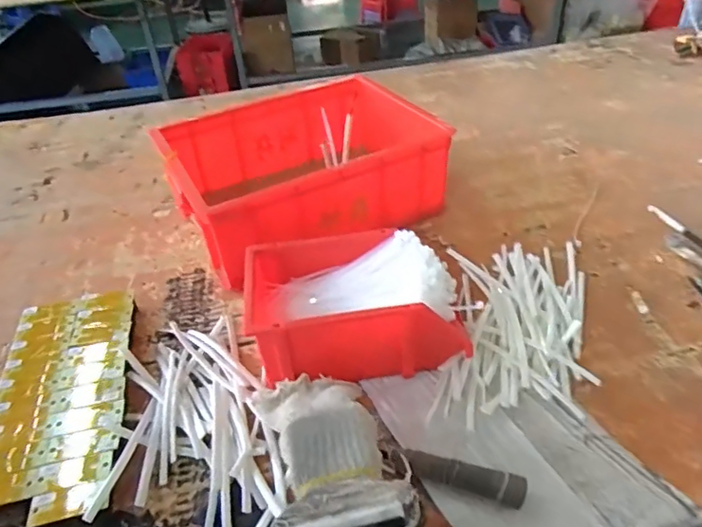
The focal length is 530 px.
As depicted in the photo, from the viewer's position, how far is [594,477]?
523 millimetres

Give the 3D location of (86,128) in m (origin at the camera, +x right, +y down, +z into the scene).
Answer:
(-0.641, -0.328, 1.296)

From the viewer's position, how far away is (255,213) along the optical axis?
71.1 cm

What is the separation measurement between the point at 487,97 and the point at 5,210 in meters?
1.05

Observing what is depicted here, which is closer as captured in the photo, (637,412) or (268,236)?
(637,412)

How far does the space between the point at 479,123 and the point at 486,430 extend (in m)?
0.78

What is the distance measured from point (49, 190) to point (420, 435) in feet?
2.86

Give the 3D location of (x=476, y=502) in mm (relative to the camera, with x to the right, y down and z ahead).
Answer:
(120, 228, 509)

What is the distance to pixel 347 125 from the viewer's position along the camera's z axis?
0.84m

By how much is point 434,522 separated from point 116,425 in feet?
1.12

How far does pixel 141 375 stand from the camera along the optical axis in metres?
0.66

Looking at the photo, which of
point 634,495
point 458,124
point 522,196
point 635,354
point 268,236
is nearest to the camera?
point 634,495

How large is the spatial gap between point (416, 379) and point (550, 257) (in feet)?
1.01

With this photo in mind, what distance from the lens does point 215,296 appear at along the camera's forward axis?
30.29 inches

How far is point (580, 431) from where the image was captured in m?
0.56

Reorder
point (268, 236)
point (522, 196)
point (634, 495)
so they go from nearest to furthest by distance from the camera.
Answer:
1. point (634, 495)
2. point (268, 236)
3. point (522, 196)

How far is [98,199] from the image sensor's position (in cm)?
99.4

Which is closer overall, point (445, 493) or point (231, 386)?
point (445, 493)

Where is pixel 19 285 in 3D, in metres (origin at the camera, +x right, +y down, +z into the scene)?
(-0.496, 0.033, 0.799)

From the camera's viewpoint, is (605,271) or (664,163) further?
(664,163)

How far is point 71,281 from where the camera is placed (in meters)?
0.82

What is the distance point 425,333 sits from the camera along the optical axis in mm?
579

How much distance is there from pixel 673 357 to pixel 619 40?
4.049ft
